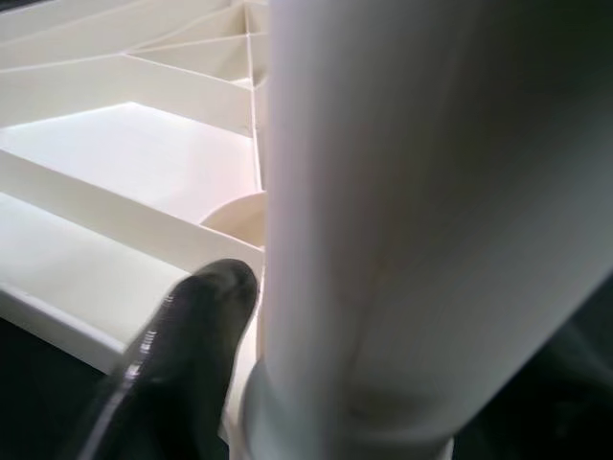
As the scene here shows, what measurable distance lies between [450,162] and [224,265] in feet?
0.167

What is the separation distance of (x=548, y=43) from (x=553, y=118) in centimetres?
1.4

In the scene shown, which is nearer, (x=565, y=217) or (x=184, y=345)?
(x=184, y=345)

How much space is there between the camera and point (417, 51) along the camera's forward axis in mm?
84

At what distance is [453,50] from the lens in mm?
78

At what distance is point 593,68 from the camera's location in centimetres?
7.2

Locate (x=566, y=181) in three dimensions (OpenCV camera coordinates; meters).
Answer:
(0.054, -0.009, 0.080)

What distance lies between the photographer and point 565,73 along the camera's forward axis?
0.073 metres

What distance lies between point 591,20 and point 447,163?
1.32 inches

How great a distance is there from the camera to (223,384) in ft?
0.225

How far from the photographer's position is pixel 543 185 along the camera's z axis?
0.262 ft

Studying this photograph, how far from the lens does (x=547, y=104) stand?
0.075 metres

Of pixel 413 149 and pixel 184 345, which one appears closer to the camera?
pixel 184 345

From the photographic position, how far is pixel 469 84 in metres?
0.077

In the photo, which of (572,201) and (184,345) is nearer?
(184,345)

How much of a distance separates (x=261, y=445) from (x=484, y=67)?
84 millimetres

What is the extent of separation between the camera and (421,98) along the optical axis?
0.273 ft

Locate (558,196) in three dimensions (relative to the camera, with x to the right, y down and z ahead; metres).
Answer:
(0.053, -0.006, 0.081)

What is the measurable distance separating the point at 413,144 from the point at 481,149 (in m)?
0.014

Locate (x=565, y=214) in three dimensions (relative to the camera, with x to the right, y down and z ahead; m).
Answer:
(0.056, -0.002, 0.083)
